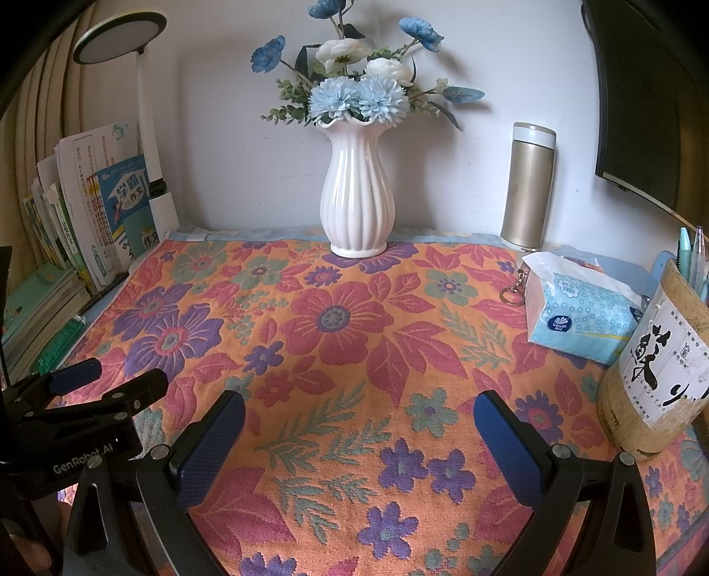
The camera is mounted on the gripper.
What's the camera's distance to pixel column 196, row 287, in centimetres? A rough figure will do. 30
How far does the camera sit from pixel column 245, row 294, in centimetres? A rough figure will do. 28
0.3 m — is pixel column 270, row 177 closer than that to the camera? nope
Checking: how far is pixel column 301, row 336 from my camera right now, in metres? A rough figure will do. 0.23
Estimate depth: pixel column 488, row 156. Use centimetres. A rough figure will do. 33
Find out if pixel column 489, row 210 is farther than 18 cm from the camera yep
